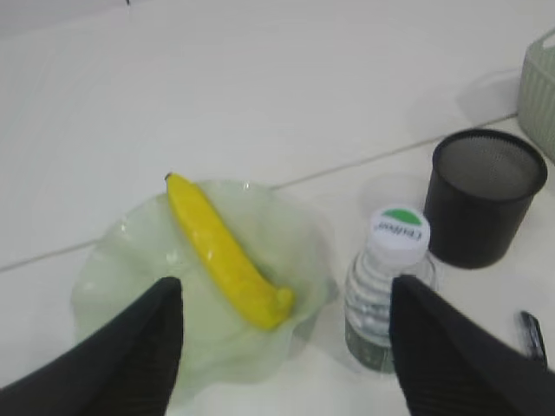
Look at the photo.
can u tell if the plate at (x=121, y=277) is left or right of gripper Left
The plate at (x=121, y=277) — how far ahead of the fingertips along the approach axis? 240 millimetres
